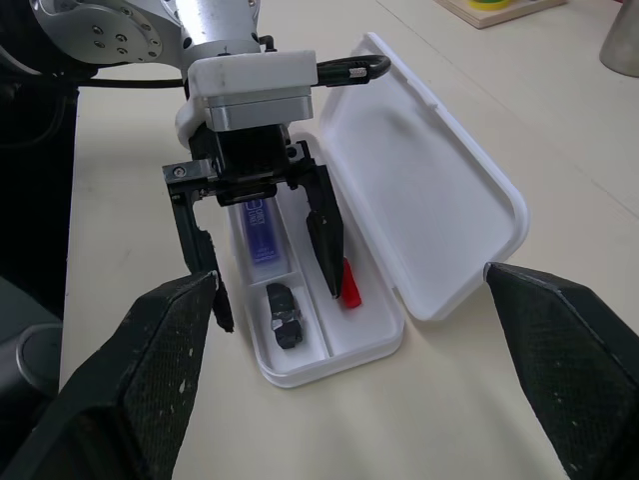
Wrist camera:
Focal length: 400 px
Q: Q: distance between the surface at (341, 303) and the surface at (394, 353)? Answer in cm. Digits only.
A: 4.3
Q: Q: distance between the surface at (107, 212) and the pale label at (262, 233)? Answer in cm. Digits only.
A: 13.1
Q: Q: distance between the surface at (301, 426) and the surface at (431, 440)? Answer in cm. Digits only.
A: 6.6
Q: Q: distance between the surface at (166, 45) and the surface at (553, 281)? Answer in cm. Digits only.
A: 22.5
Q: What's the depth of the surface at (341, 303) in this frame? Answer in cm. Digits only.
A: 24.2
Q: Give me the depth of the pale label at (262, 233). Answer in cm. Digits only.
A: 27.0
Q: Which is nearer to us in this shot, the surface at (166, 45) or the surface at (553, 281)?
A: surface at (553, 281)
